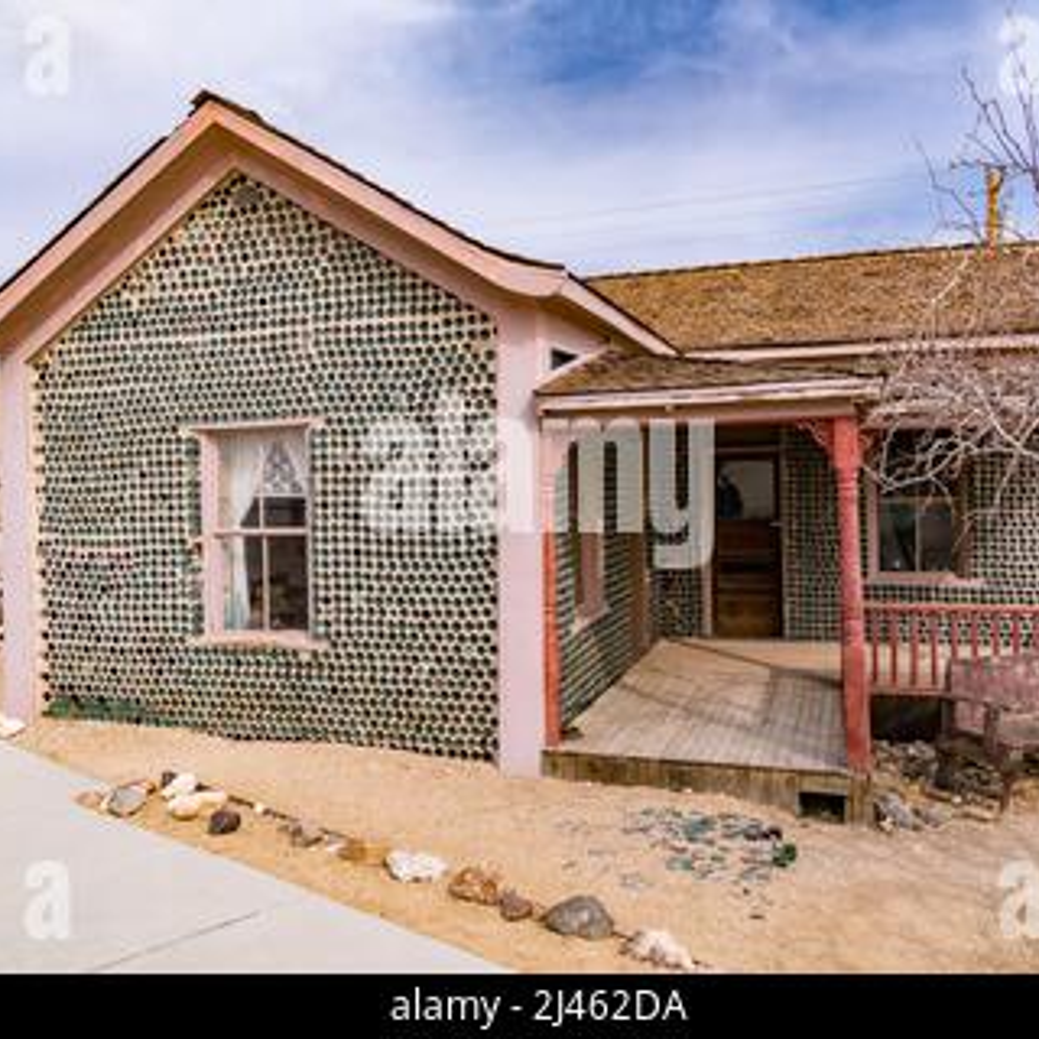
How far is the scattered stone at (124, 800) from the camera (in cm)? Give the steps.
Endpoints: (105, 800), (148, 800)
True span ≈ 27.6 cm
Span in pixels = 148 − 105 = 43 px
Focal length ≈ 990 px
Distance = focal length × true span / span in pixels = 990 × 27.6 / 43 = 635.4 cm
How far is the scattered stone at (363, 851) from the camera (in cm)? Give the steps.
Endpoints: (337, 849), (386, 860)
True span ≈ 29.1 cm
Span in pixels = √((386 − 337)² + (860 − 849)²) = 50 px
Distance = focal length × true span / span in pixels = 990 × 29.1 / 50 = 576.2 cm
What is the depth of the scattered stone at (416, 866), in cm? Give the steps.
Endpoints: (384, 862), (448, 870)
True span ≈ 36.0 cm
Span in pixels = √((448 − 384)² + (870 − 862)²) = 64 px
Distance = focal length × true span / span in pixels = 990 × 36.0 / 64 = 556.9 cm
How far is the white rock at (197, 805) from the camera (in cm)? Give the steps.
Endpoints: (167, 810), (227, 798)
True span ≈ 39.3 cm
Span in pixels = √((227 − 167)² + (810 − 798)²) = 61 px
Distance = focal length × true span / span in pixels = 990 × 39.3 / 61 = 637.8 cm
